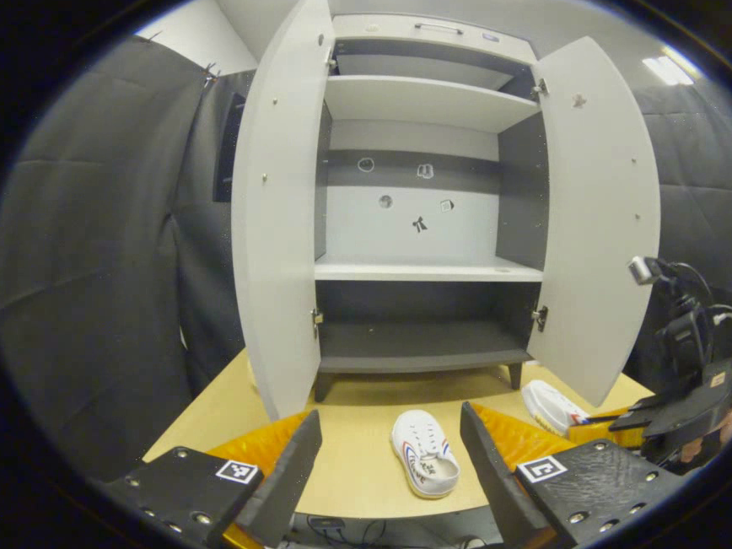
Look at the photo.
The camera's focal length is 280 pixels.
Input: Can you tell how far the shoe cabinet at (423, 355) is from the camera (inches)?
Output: Close to 20.8 inches.
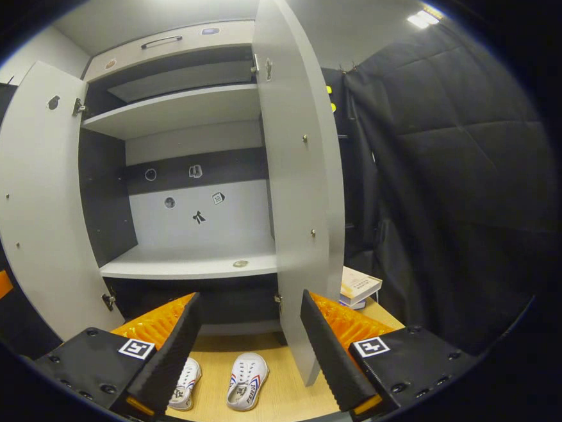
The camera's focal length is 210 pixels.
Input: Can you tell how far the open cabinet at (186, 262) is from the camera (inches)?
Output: Close to 17.7 inches.
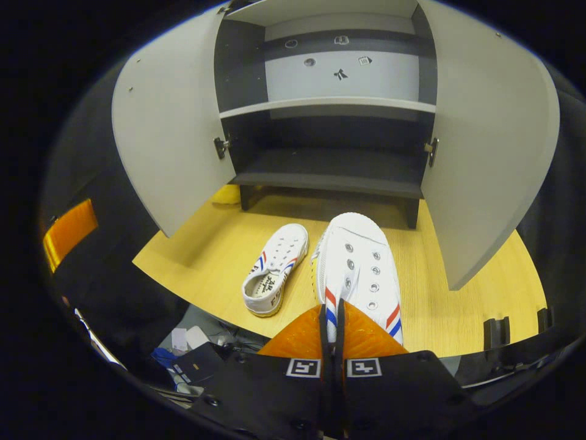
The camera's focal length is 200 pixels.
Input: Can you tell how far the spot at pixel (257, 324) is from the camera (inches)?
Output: Close to 11.6 inches.
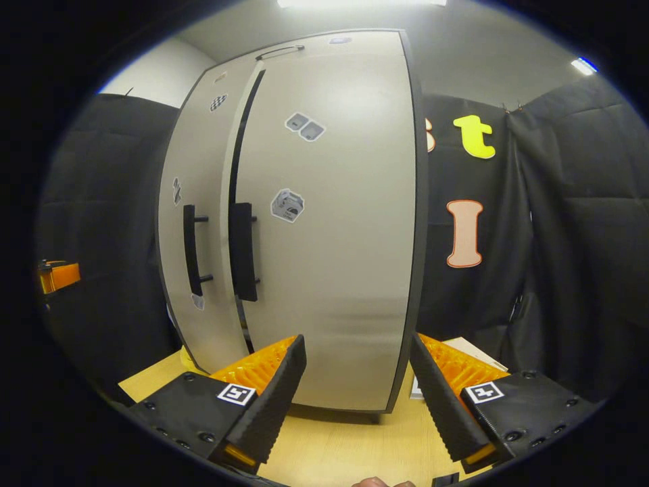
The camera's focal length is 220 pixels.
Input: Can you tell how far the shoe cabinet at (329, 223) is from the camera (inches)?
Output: Close to 10.2 inches.
